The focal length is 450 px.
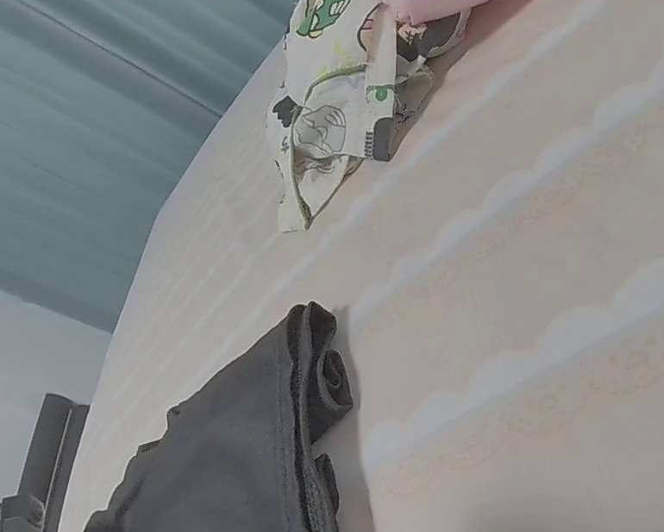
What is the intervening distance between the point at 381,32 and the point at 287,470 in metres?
0.249

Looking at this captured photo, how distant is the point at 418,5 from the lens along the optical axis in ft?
0.800

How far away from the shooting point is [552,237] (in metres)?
0.147

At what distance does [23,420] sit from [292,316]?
2.658 meters

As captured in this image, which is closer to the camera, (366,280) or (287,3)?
(366,280)

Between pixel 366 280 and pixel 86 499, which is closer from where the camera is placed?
pixel 366 280

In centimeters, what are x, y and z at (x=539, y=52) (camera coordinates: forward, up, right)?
(20.6, 11.3, 10.2)

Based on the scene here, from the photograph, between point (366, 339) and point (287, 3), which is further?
point (287, 3)

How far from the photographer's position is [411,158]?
259 millimetres

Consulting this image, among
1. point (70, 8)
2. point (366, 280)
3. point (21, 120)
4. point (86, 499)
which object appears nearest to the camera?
point (366, 280)

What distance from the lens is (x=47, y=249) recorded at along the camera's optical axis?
7.176 ft

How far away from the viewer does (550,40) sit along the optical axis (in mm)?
204

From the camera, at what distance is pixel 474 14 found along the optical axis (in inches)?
11.45

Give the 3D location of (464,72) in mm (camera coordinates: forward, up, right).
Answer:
(259, 120, 77)

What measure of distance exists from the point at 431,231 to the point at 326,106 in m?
0.124

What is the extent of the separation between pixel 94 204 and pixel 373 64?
2.107 meters

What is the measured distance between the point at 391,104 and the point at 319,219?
0.098m

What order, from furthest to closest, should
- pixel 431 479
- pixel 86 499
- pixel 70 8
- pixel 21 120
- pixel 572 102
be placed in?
pixel 21 120 → pixel 70 8 → pixel 86 499 → pixel 572 102 → pixel 431 479

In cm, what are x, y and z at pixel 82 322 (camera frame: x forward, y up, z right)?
(255.2, -29.9, -151.7)

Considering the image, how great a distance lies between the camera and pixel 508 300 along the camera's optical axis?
15.0 centimetres

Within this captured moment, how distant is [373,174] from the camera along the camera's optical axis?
28.8 centimetres

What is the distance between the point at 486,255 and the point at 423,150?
10.2 centimetres

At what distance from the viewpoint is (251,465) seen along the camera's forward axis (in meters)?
0.192
